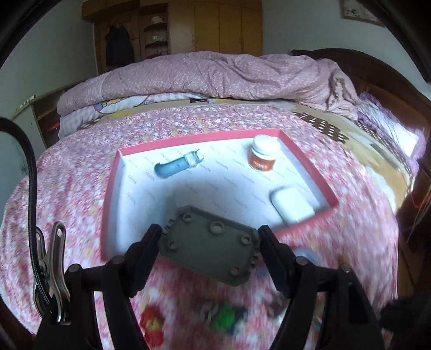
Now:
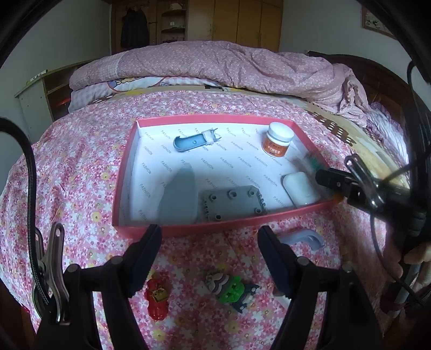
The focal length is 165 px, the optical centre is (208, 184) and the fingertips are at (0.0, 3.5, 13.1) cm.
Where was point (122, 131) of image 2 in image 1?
[107, 160]
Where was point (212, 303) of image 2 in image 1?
[205, 330]
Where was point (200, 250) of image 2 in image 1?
[189, 280]
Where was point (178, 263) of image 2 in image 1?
[169, 294]
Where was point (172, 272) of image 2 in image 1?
[164, 303]
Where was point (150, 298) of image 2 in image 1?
[146, 327]
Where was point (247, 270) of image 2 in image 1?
[237, 296]
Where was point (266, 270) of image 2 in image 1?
[258, 293]
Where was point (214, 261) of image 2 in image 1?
[203, 290]
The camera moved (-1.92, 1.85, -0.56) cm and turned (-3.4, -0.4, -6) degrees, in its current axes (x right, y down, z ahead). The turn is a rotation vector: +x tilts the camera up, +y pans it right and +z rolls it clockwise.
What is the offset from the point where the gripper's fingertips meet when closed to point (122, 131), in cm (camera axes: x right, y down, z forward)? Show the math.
In image 1: (107, 160)
Lens distortion: too large to triangulate
Depth ≈ 26.8 cm
Right of the camera ≈ -16.1 cm
Down from the camera ≈ -9.8 cm
Offset = (right, down, depth) − fingertips = (-16.1, -9.8, 26.8) − (0.0, 3.5, 13.1) = (-16.1, -13.3, 13.7) cm
Would the fingertips close on that exact spot? no
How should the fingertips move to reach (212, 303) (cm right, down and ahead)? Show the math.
In image 1: (205, 330)
Lens distortion: too large to triangulate
Depth ≈ 12.2 cm
Right of the camera ≈ 0.4 cm
Down from the camera ≈ 10.9 cm
Offset = (right, down, depth) − fingertips = (0.4, 10.9, 12.2) − (0.0, 3.5, 13.1) = (0.4, 7.4, -0.9) cm
Would the fingertips close on that exact spot? no
